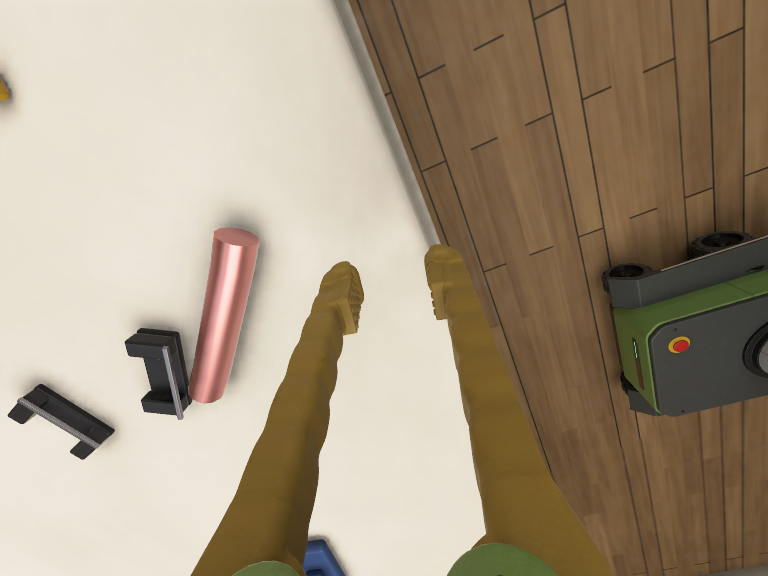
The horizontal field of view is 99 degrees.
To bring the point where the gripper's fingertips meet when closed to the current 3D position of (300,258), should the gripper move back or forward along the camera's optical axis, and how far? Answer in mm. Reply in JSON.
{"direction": "forward", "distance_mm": 45}

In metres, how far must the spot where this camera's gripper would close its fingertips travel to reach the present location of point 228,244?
0.10

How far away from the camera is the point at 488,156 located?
869 millimetres

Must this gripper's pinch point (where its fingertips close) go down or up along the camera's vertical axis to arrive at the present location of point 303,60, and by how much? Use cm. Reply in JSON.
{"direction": "up", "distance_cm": 11.4}

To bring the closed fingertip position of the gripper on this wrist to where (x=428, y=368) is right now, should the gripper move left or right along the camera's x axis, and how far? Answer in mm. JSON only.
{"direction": "right", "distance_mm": 29}

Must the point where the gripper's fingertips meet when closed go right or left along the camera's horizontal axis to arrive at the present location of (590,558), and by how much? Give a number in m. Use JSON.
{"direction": "right", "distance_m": 0.024}

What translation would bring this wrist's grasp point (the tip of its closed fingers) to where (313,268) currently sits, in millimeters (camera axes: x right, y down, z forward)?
(-52, -8, 48)

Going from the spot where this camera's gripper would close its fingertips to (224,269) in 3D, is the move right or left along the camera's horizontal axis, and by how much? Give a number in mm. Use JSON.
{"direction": "left", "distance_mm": 100}

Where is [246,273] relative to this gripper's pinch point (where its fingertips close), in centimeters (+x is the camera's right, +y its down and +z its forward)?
(-9.0, -0.3, 3.1)

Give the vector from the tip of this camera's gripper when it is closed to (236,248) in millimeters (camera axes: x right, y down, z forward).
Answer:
(-91, -17, 18)

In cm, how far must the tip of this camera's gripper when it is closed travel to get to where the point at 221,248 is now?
10.2

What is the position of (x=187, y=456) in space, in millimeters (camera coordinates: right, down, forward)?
(-182, 156, 305)

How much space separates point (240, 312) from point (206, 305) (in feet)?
0.07

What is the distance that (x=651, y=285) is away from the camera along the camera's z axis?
2.769 ft

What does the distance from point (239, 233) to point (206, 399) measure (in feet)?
0.42

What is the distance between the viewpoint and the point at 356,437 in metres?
0.29

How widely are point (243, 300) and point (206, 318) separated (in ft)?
0.09

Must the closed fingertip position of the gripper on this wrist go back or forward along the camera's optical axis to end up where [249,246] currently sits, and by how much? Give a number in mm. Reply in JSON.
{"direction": "forward", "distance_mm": 22}

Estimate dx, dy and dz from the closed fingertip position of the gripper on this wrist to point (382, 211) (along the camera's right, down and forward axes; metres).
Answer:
(-0.006, -0.042, 0.030)

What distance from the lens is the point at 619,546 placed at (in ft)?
5.09
